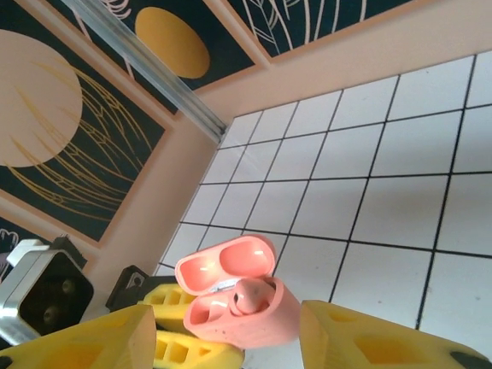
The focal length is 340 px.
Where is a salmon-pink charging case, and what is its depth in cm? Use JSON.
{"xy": [212, 274], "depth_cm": 17.2}
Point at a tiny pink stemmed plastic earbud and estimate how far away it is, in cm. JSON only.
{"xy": [254, 293], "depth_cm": 14.4}
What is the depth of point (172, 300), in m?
0.197
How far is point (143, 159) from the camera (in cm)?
78.7
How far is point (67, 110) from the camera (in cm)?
68.2
